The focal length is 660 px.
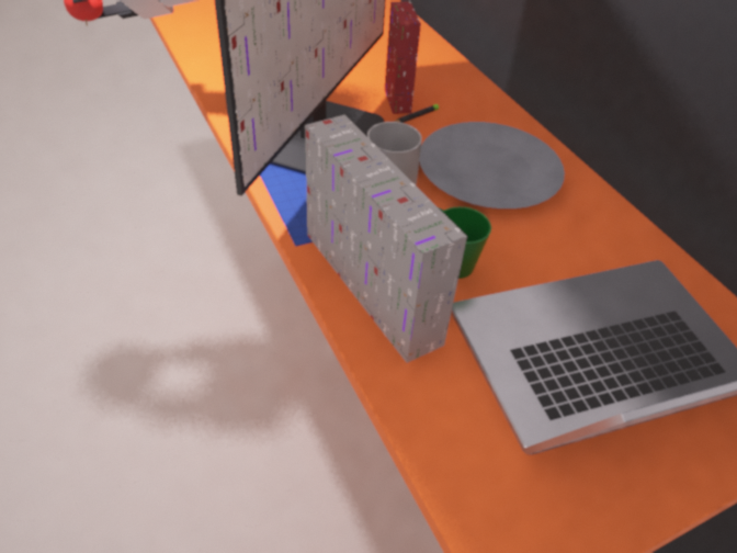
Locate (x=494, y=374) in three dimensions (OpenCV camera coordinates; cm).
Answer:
(15.9, 12.4, 82.7)

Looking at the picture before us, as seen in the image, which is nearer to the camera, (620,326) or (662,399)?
(662,399)

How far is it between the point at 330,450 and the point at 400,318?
3.270ft

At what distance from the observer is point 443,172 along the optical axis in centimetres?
112.7

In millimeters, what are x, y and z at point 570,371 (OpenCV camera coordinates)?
(259, 122, 835)

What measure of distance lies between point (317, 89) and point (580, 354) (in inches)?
23.38

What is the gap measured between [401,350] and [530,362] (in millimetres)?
167

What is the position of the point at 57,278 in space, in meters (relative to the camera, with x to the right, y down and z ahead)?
(-0.967, 0.005, 2.097)

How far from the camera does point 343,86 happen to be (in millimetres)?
1330

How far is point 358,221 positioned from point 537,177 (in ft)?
1.474

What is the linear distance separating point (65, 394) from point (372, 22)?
50.00 inches

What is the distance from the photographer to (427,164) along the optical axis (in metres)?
1.133

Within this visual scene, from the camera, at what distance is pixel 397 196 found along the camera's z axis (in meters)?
0.772

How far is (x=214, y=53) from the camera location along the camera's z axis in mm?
1395

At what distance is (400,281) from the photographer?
2.551 feet

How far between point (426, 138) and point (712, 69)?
1.560ft

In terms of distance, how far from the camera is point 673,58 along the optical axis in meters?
1.078

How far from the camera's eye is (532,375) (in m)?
0.827

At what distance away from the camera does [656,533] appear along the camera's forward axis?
701 millimetres
